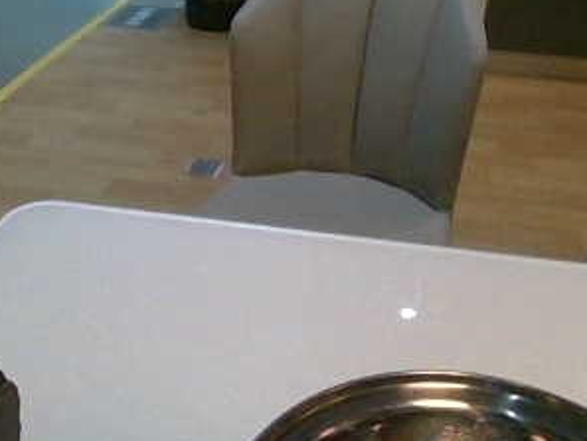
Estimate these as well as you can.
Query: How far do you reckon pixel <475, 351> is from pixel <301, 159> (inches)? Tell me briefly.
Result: ~38.9 inches
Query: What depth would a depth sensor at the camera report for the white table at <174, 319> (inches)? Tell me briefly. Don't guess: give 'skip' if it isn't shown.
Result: 27.9 inches.
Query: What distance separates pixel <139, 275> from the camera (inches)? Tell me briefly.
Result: 30.1 inches.
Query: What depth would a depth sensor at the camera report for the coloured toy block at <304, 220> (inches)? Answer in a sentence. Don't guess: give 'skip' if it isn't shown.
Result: skip
